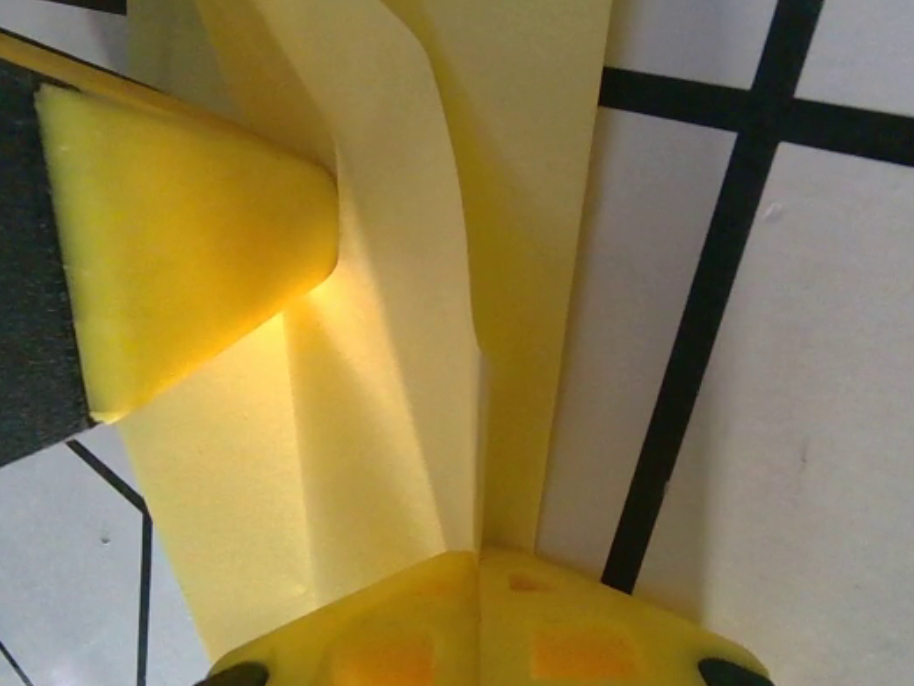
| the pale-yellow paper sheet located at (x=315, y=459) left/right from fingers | 2.5 centimetres left |
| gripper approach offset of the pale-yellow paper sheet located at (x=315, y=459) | 2.2 centimetres |
